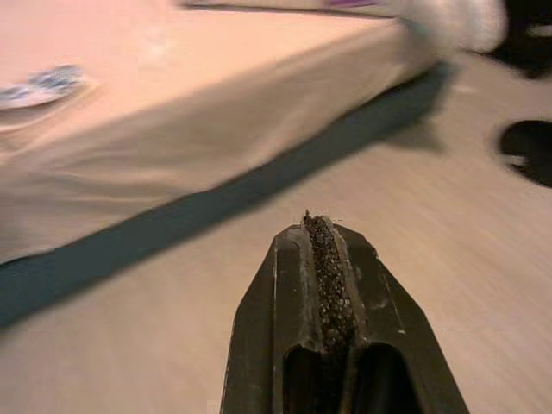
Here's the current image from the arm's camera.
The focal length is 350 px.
Q: Could you check if pixel x=71, y=109 is closer to the camera than 100 cm? (Y/N)
A: Y.
Q: distance from camera to pixel x=355, y=281? Roughly is fine.
A: Pixel x=355, y=281 has a depth from the camera of 7 cm.
Q: Depth of pixel x=178, y=171 from the viewer? Roughly is fine.
A: From where the picture was taken, pixel x=178, y=171 is about 74 cm away.
Q: Find the depth of pixel x=345, y=57. Roughly is fine.
A: The z-distance from the camera to pixel x=345, y=57 is 80 cm.
Q: From the camera's point of view, is pixel x=155, y=142 or pixel x=493, y=172 farther away?
A: Comparing how far pixel x=493, y=172 and pixel x=155, y=142 are from the camera, the farther is pixel x=493, y=172.
Q: Is pixel x=265, y=321 less than 3 cm away from where the picture was taken? (Y/N)
A: N.
Q: Tell me how far it is between pixel x=345, y=57 and pixel x=178, y=171. Roughly is fine.
A: The distance of pixel x=345, y=57 from pixel x=178, y=171 is about 46 cm.
